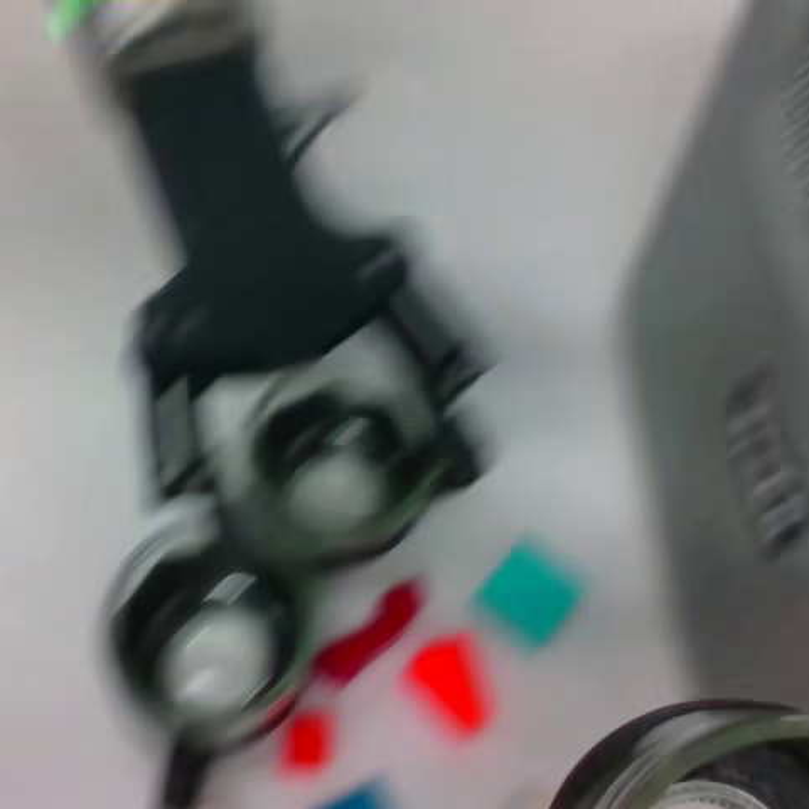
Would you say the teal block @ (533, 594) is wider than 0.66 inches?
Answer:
Yes.
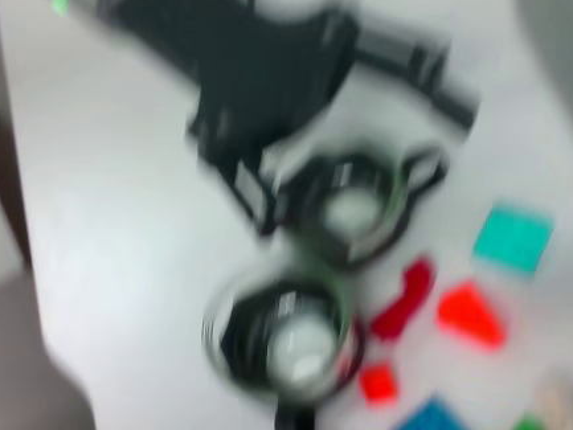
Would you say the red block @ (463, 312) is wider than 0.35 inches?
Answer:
Yes.
